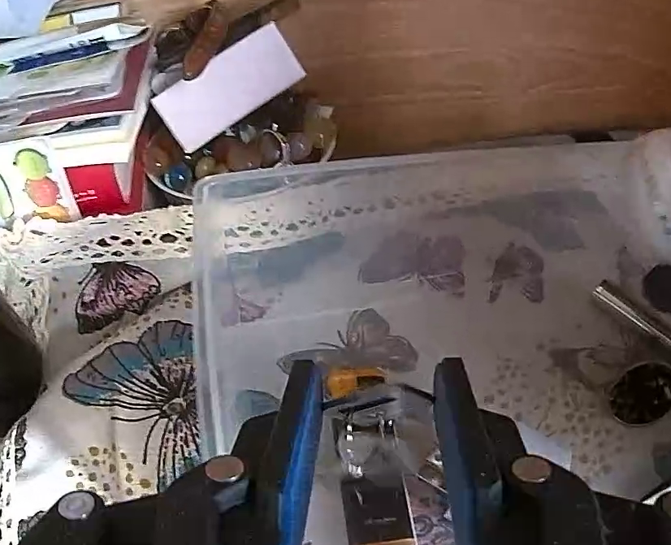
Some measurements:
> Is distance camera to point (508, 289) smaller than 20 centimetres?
no
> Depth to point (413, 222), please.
27.9 centimetres
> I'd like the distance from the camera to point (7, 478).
16.6 centimetres
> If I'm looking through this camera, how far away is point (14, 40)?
16.8 centimetres
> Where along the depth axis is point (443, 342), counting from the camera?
22.1 centimetres
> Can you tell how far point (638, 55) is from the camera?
33.8 centimetres
